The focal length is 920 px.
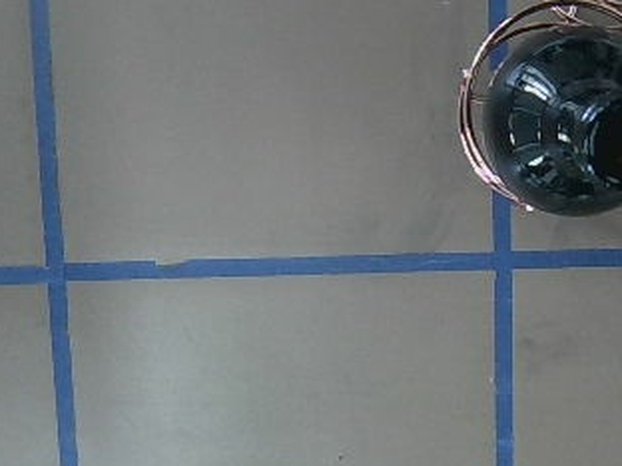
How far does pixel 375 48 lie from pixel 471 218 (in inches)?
4.09

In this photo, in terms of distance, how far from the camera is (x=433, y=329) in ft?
1.655

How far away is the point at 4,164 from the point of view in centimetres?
52.8

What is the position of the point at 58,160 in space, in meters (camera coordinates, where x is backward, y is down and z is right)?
(-0.524, -0.038, -0.134)

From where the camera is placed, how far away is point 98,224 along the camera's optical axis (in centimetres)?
52.4

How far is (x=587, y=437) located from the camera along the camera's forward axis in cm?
49.7

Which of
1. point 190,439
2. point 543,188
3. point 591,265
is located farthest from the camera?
point 190,439

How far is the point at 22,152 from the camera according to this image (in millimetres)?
526

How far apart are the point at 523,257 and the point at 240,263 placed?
0.509 feet

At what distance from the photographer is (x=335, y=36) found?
1.644ft

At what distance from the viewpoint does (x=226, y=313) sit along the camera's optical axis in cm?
51.8

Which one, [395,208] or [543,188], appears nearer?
[543,188]

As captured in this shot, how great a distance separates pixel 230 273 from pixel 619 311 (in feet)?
0.707

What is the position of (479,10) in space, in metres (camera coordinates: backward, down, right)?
(-0.491, -0.118, 0.089)

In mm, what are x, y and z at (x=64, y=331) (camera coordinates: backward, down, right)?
(-530, 55, -134)

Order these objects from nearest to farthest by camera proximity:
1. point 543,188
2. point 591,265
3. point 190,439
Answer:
point 543,188
point 591,265
point 190,439

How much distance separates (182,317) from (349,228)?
0.344 ft

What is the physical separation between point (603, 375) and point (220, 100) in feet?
0.845

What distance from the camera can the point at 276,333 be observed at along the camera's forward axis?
516 millimetres

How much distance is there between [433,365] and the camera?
50.6 centimetres

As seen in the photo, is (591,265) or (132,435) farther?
(132,435)

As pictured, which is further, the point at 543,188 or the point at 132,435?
the point at 132,435

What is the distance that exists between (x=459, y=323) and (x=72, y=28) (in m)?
0.259
